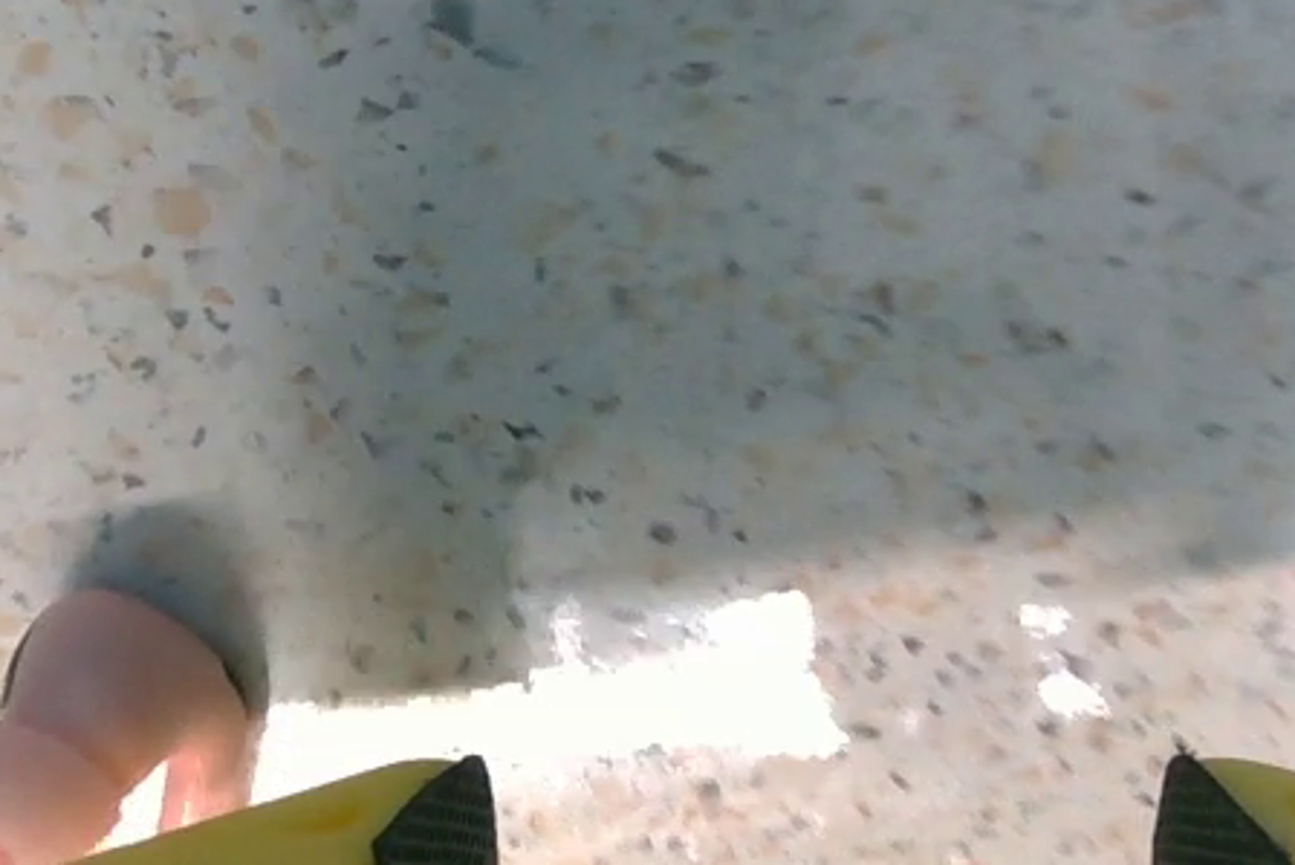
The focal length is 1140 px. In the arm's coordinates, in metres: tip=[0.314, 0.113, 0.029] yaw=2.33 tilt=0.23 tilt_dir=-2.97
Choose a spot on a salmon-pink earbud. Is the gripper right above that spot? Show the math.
Salmon-pink earbud: pixel (91, 721)
Spot straight below the gripper: (795, 699)
Offset right in the picture ~ -0.060 m
Offset up in the picture ~ 0.008 m
Picture right, in the arm's axes = (cos(yaw), sin(yaw)) = (cos(2.33), sin(2.33)) = (-0.688, 0.725)
Picture up, in the arm's axes = (-sin(yaw), cos(yaw)) = (-0.725, -0.688)
Move = offset right * picture right + offset up * picture up = -0.060 * (-0.688, 0.725) + 0.008 * (-0.725, -0.688) = (0.035, -0.049) m
New position = tip + move = (0.314, 0.113) + (0.035, -0.049) = (0.349, 0.064) m
Length of the move = sqrt(0.035**2 + (-0.049)**2) = 0.060 m
Lined up (within 0.02 m)? 0.060 >= 0.02, so no
